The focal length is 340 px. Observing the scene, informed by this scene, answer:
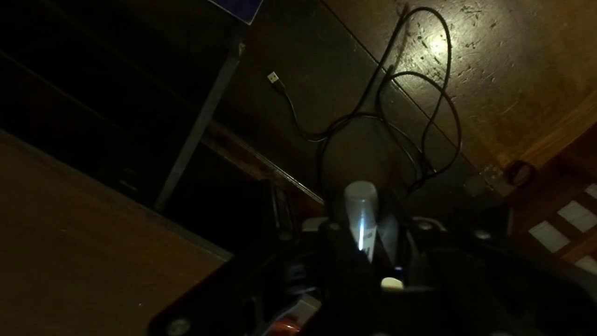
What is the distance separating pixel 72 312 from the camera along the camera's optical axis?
1.014ft

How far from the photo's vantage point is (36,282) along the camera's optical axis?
287mm

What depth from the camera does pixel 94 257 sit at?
283 millimetres

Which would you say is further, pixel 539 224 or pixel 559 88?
pixel 539 224

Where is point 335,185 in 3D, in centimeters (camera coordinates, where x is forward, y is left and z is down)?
(59.6, -5.9, 2.6)

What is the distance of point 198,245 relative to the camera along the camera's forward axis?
29.4 cm

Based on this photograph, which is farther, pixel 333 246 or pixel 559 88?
pixel 559 88

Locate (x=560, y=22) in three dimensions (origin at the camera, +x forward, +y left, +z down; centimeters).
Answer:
(51.6, -39.1, -22.3)

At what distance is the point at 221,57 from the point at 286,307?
1.339 ft

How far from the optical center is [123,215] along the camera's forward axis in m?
0.27

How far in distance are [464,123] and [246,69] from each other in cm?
37.0

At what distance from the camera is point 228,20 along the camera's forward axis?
0.44m

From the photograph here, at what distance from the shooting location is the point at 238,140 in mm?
523

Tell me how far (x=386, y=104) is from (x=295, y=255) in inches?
17.98

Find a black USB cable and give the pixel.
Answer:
[343,121]

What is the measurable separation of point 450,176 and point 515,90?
6.84 inches

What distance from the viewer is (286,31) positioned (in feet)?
1.50

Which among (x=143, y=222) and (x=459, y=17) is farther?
(x=459, y=17)
